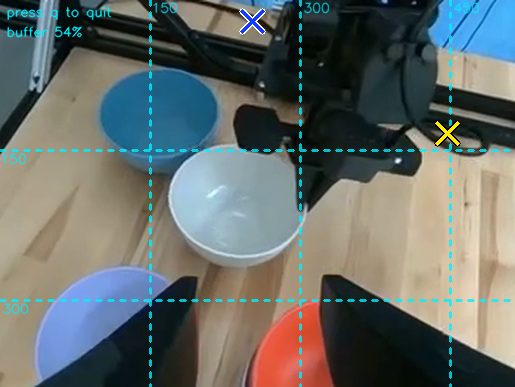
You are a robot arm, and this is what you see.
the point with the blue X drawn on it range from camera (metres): 0.81
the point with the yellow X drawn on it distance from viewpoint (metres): 0.72
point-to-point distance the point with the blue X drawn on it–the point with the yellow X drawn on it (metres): 0.36
